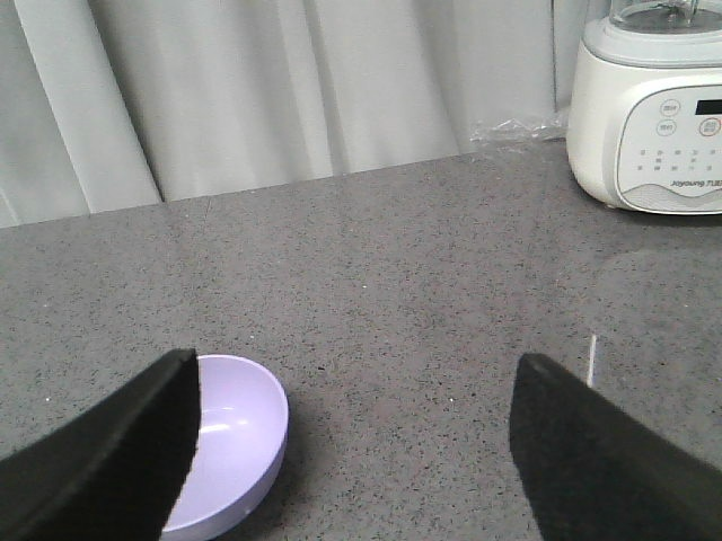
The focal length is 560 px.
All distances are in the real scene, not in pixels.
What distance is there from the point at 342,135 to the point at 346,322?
338 mm

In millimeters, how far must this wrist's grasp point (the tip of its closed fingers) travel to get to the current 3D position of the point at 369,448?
303

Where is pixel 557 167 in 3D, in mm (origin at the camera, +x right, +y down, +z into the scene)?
(253, -111, 722)

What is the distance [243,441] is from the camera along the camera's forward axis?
1.320 ft

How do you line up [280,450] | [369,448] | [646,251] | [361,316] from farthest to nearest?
[646,251] > [361,316] > [369,448] > [280,450]

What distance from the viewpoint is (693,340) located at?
0.456m

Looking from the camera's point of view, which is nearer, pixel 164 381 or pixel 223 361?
pixel 164 381

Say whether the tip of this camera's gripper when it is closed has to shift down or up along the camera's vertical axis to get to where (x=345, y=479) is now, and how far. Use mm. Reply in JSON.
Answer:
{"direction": "down", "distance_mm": 125}

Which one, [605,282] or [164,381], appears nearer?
[164,381]

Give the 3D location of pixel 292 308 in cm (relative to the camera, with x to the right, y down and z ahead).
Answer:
(-6.6, 5.4, 54.3)

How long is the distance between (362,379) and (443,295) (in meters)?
0.127

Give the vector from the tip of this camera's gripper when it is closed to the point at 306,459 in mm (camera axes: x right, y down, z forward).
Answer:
(-39, 116, 278)

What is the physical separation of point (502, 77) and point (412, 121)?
135 mm

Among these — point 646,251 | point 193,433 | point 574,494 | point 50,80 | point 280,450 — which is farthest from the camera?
point 50,80

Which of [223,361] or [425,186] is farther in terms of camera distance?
[425,186]

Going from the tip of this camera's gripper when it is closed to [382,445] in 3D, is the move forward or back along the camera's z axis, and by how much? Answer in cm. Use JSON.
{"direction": "forward", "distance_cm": 28.3}

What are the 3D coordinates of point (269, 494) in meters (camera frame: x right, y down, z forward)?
(-0.062, 0.162, 0.378)

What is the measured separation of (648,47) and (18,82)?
68.5 cm

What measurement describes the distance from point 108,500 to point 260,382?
1.072 ft

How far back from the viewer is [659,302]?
1.628 feet

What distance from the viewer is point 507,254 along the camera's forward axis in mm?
581

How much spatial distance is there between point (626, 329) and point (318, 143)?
0.456 m

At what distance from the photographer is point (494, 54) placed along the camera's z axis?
74.3cm

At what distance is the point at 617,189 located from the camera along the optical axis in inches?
22.62

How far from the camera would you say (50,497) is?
0.065 meters

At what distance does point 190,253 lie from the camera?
649mm

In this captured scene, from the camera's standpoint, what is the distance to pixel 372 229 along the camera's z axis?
2.131 ft
